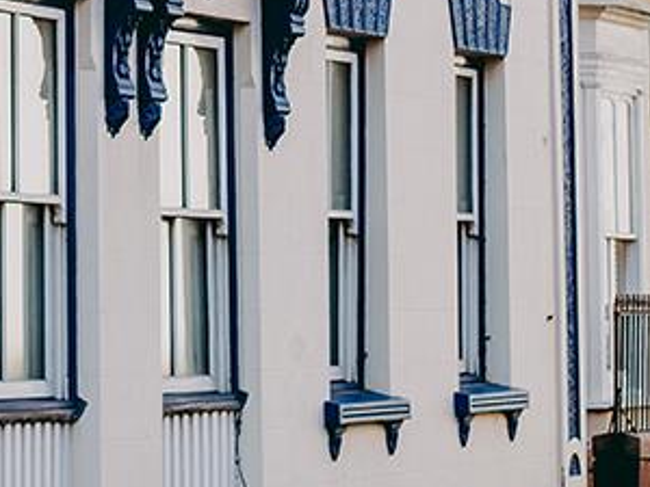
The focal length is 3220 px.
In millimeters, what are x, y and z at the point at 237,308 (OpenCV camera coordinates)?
(-429, 318, 15767)

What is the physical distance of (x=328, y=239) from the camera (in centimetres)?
1663

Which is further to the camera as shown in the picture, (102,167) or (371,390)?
(371,390)

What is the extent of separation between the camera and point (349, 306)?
1711cm

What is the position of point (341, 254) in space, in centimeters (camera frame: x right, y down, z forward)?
(9, 6, 1703)

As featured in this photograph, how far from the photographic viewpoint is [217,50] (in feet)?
51.6

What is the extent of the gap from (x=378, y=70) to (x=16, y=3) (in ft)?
11.1

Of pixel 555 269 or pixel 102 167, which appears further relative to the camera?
pixel 555 269

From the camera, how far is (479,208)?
18507 mm

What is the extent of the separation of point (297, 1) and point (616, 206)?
8.36m

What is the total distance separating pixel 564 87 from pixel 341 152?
2.49 m

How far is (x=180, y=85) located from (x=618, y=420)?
6.01 meters

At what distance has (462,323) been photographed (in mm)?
18437

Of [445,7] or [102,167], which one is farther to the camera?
[445,7]

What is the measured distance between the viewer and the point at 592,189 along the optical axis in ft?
72.9

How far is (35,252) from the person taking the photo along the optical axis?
1436 cm

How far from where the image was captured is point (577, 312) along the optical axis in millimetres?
19320

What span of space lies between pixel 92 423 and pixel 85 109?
4.60 ft

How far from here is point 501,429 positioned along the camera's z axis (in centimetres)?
1836

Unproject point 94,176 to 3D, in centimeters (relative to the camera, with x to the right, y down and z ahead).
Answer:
(-103, -30, 1441)

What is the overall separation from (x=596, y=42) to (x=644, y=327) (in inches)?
96.1
